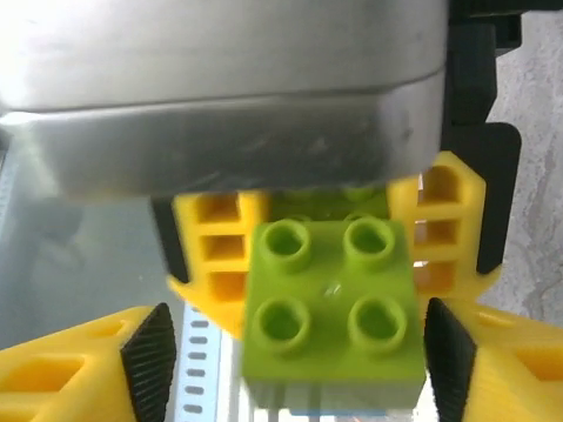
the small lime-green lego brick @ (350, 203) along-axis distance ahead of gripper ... 0.021 meters.
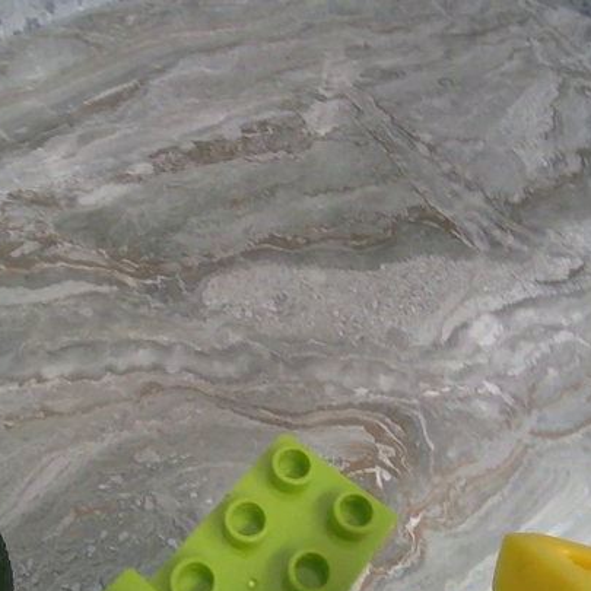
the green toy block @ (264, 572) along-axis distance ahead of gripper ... 0.014 meters.
